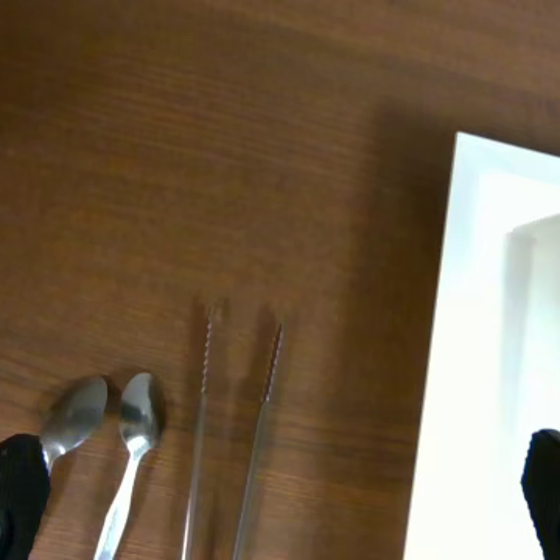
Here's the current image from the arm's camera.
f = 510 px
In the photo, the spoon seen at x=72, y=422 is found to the left of the gripper.
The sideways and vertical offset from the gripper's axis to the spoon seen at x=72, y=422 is 11.4 centimetres to the left and 11.1 centimetres down.
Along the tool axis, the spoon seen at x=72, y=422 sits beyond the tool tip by 13.4 centimetres.
